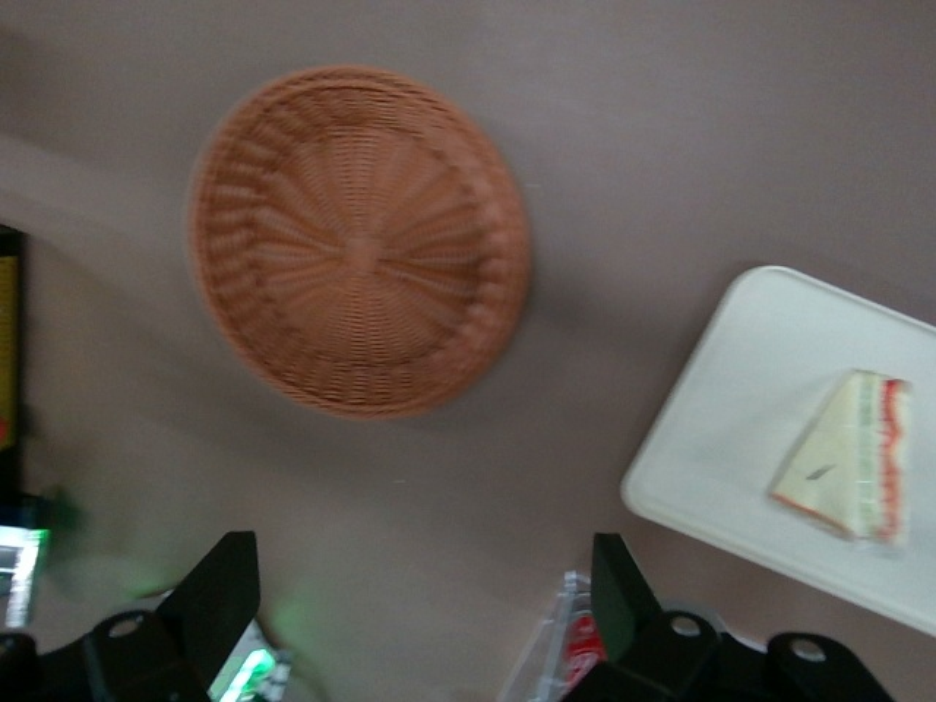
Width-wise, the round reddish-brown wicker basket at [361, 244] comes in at 29 centimeters.
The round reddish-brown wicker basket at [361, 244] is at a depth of 51 centimeters.
